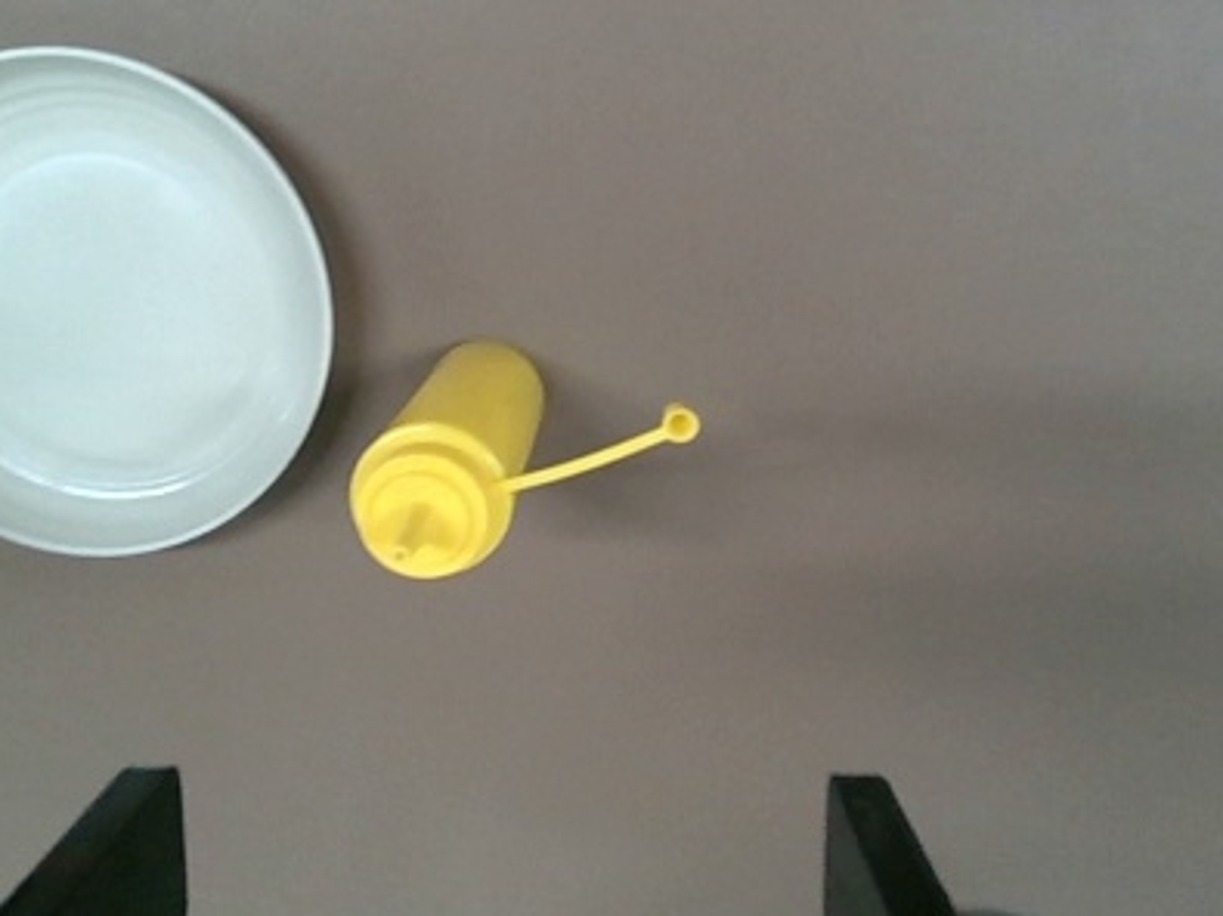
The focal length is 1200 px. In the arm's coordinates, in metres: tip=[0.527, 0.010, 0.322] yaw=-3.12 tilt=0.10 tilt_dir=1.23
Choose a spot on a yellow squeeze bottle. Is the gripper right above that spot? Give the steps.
Yellow squeeze bottle: at (438, 481)
Going straight down, the gripper lands at: (585, 357)
Offset right in the image ≈ -0.036 m
Offset up in the image ≈ -0.005 m
Image right, in the arm's axes = (cos(yaw), sin(yaw)) = (cos(-3.12), sin(-3.12)) = (-1.000, -0.022)
Image up, in the arm's axes = (-sin(yaw), cos(yaw)) = (0.022, -1.000)
Move = offset right · image right + offset up · image up = -0.036 · (-1.000, -0.022) + (-0.005) · (0.022, -1.000) = (0.036, 0.006) m
Goal = tip + move = (0.527, 0.010) + (0.036, 0.006) = (0.563, 0.016) m
Length of the move = √(0.036² + 0.006²) = 0.036 m
Lined up (within 0.02 m)? 0.036 ≥ 0.02, so no
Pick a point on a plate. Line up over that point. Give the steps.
Plate: at (78, 286)
Going straight down, the gripper lands at: (585, 357)
Offset right in the image ≈ -0.201 m
Offset up in the image ≈ 0.030 m
Image right, in the arm's axes = (cos(yaw), sin(yaw)) = (cos(-3.12), sin(-3.12)) = (-1.000, -0.022)
Image up, in the arm's axes = (-sin(yaw), cos(yaw)) = (0.022, -1.000)
Move = offset right · image right + offset up · image up = -0.201 · (-1.000, -0.022) + 0.030 · (0.022, -1.000) = (0.202, -0.026) m
Goal = tip + move = (0.527, 0.010) + (0.202, -0.026) = (0.729, -0.016) m
Length of the move = √(0.202² + (-0.026)²) = 0.204 m
Lined up already (within 0.02 m)? 0.204 ≥ 0.02, so no
